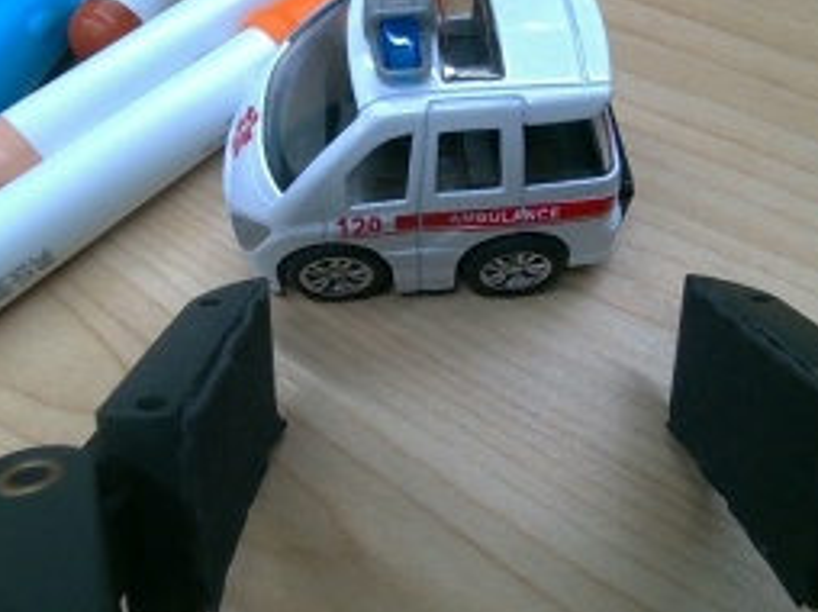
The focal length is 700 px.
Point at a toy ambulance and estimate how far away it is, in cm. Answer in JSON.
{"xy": [426, 165], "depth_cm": 9.6}
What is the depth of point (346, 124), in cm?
9.7
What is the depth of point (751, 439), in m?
0.075
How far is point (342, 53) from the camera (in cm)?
10.3
